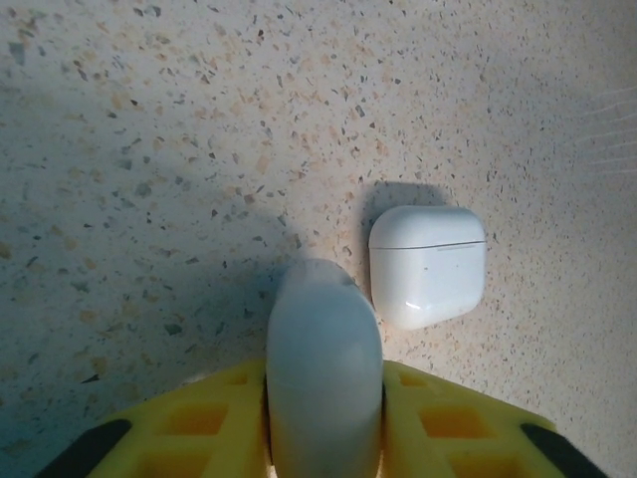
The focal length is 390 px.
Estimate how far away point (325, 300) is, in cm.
6.9
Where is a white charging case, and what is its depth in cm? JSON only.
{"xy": [428, 249], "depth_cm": 13.3}
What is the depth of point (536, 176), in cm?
24.7
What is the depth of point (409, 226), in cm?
13.1
